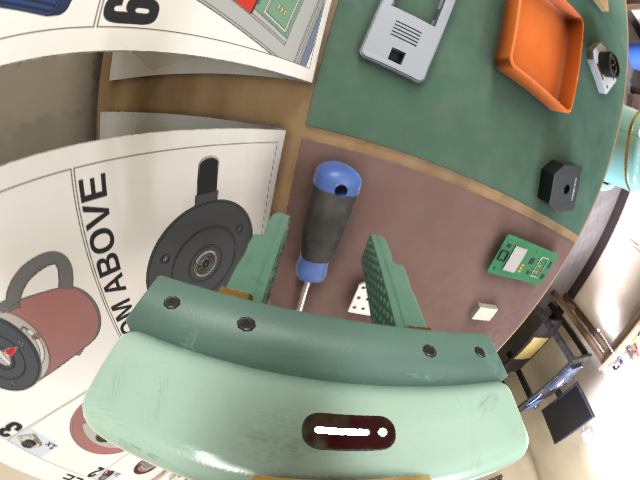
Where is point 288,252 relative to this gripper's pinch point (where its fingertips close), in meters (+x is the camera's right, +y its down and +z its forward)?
(-0.032, 0.012, 0.069)

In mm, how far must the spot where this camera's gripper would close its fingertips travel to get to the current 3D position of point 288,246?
73

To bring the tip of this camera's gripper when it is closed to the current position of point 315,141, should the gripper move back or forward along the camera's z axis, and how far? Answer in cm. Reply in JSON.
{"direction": "forward", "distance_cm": 2.1}

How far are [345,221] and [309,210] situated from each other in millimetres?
27

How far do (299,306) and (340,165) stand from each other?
0.463 ft

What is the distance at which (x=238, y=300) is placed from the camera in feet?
0.207

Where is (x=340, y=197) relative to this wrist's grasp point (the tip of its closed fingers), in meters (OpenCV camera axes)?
(0.009, -0.027, 0.010)

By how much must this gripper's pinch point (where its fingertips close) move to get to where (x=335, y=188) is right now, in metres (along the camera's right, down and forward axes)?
(0.007, -0.035, 0.021)

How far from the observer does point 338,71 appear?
147mm

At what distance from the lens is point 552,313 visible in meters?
1.411

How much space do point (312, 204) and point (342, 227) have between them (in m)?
0.027

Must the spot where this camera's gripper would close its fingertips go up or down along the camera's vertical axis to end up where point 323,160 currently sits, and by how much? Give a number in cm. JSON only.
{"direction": "up", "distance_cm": 5.9}

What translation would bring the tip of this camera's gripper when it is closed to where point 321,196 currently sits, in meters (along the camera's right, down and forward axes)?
(-0.003, -0.028, 0.010)

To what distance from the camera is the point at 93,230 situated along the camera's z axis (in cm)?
8.0

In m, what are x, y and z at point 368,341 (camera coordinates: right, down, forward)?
(0.013, 0.027, 0.061)

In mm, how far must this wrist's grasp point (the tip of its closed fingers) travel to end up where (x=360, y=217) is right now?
60

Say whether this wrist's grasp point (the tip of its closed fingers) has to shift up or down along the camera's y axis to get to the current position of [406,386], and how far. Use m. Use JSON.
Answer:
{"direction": "down", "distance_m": 0.038}

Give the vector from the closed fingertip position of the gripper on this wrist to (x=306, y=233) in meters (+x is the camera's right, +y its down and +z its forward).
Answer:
(-0.014, -0.004, 0.029)

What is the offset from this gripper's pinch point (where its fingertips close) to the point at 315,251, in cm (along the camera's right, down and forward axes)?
(-0.8, 1.0, 3.5)

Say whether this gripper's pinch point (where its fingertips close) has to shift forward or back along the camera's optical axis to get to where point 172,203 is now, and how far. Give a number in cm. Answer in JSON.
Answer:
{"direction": "back", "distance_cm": 3.7}
